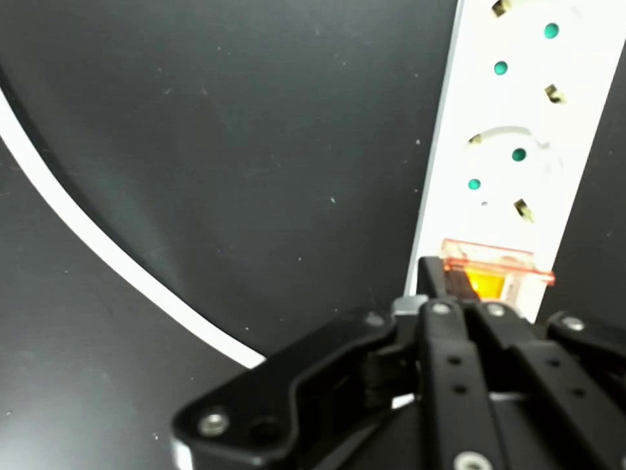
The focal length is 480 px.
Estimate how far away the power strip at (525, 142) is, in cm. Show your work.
Actual span ≈ 5.6 cm
Endpoints: (438, 115), (586, 161)
Span in pixels = √((586 - 438)² + (161 - 115)²) = 155 px
Distance = focal length × actual span / span in pixels = 480 × 5.6 / 155 = 17.3 cm
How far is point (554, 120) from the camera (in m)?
0.170
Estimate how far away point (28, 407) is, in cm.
29.1
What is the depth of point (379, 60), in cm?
19.0
